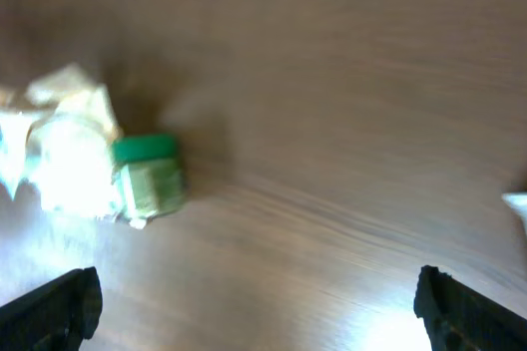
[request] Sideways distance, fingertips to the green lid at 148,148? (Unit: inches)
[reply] Maybe 4 inches to the left.
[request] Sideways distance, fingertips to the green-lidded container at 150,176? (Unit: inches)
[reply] Maybe 4 inches to the left.
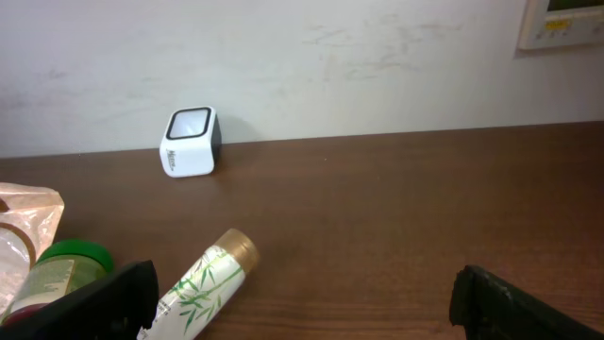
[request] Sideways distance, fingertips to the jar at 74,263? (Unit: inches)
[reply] Maybe 8 inches to the left.
